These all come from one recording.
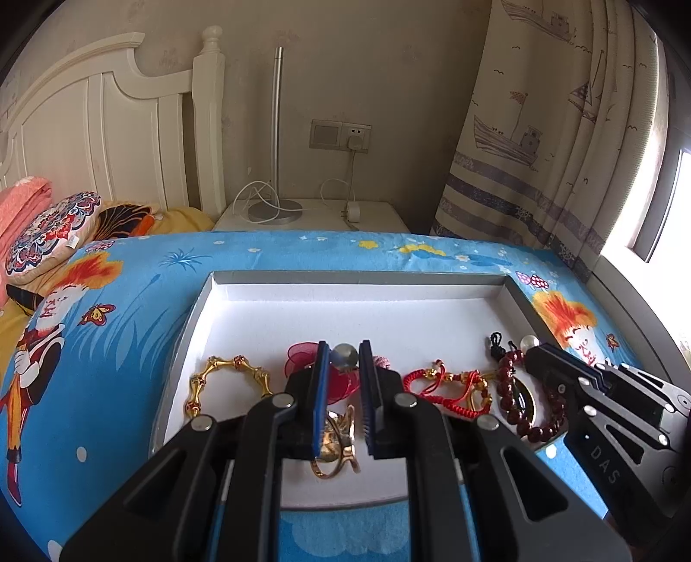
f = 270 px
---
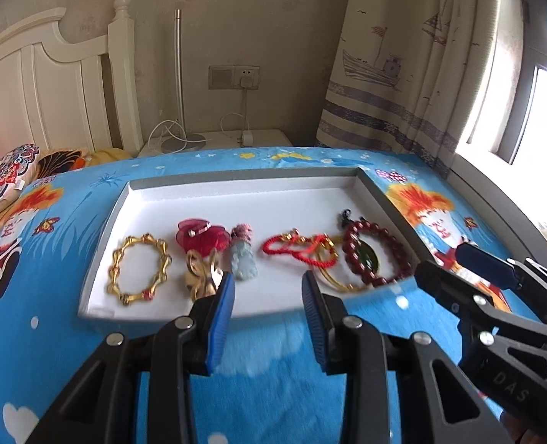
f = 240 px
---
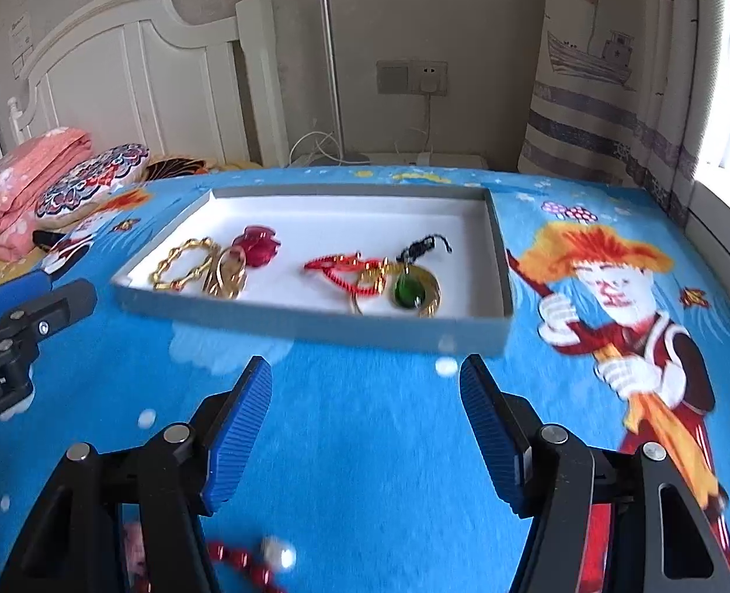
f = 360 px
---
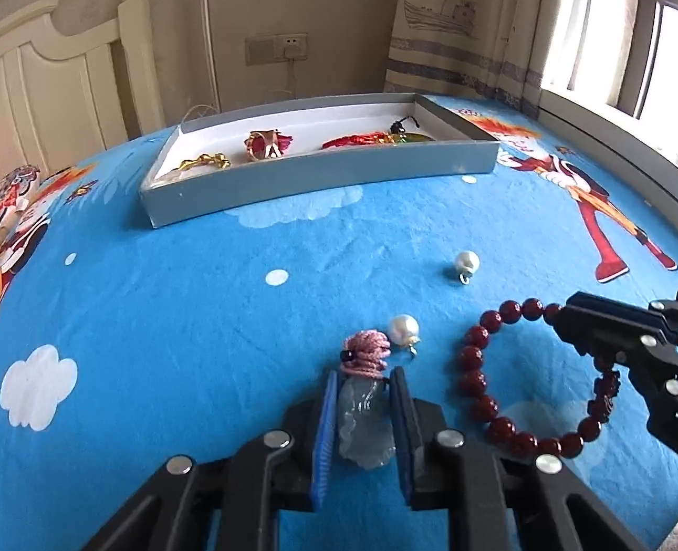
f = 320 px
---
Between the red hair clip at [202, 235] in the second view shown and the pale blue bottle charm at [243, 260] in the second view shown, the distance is 4.1cm.
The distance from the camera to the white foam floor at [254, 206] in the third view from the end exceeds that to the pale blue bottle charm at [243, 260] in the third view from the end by 7.3cm.
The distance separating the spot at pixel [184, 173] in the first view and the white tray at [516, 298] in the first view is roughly 87.3cm.
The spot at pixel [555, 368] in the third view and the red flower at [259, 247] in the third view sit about 23.4cm from each other.
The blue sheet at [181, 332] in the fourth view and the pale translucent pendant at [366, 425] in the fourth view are 10.3cm apart.
